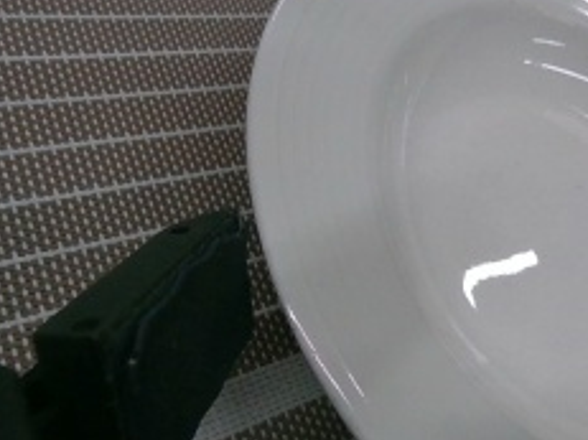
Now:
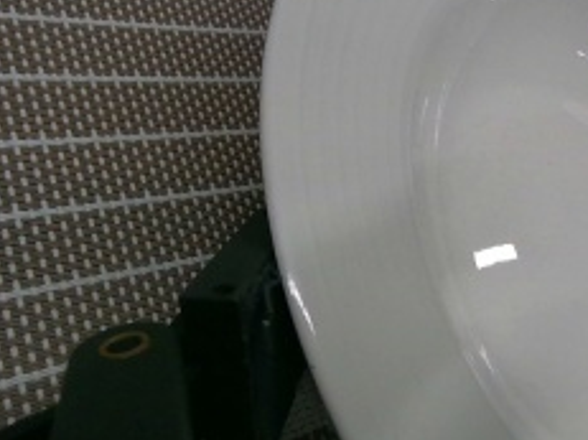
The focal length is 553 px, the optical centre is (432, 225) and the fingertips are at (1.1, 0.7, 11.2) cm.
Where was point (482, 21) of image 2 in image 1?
[439, 48]
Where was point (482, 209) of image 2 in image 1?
[455, 213]
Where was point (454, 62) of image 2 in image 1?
[416, 86]
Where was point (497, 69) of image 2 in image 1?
[459, 87]
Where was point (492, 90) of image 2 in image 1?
[455, 105]
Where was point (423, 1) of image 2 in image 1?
[381, 39]
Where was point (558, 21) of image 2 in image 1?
[512, 37]
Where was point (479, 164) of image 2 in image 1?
[449, 172]
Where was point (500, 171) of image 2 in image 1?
[469, 176]
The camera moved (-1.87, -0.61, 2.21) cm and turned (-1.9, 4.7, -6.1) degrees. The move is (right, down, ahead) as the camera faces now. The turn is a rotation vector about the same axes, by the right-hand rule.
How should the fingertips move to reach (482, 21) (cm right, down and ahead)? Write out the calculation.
Same point in image 1: (439, 48)
Lens distortion: small
With the camera's turn undone = (439, 48) rotated by (1.9, -4.7, 6.1) degrees = (413, 27)
Disparity in x = 413 - 482 = -69 px
Pixels from centre = 413 - 432 = -19 px
Depth = (focal length · move right - pixels from centre · move ahead) / disparity = (553 · (-1.87) - (-19) · 2.21) / (-69) = (-1034.11 - (-41.99)) / (-69) = -992.12 / (-69) = 14.4 cm
Right of the camera = (x - centre x) · depth / focal length = (482 - 432) · 14.4 / 553 = 1.3 cm
Down from the camera = (y - centre y) · depth / focal length = (21 - 225) · 14.4 / 553 = -5.3 cm
From the fingertips = (right, down, depth) - fingertips = (1.3, -5.3, 14.4) - (1.1, 0.7, 11.2) = (0.2, -6.0, 3.2) cm
Between the fingers? no
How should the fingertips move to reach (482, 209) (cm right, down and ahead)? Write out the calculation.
Same point in image 1: (455, 213)
Lens distortion: small
With the camera's turn undone = (455, 213) rotated by (1.9, -4.7, 6.1) degrees = (412, 195)
Disparity in x = 412 - 482 = -70 px
Pixels from centre = 412 - 432 = -20 px
Depth = (focal length · move right - pixels from centre · move ahead) / disparity = (553 · (-1.87) - (-20) · 2.21) / (-70) = (-1034.11 - (-44.2)) / (-70) = -989.91 / (-70) = 14.1 cm
Right of the camera = (x - centre x) · depth / focal length = (482 - 432) · 14.1 / 553 = 1.3 cm
Down from the camera = (y - centre y) · depth / focal length = (209 - 225) · 14.1 / 553 = -0.4 cm
From the fingertips = (right, down, depth) - fingertips = (1.3, -0.4, 14.1) - (1.1, 0.7, 11.2) = (0.2, -1.1, 2.9) cm
Between the fingers? no
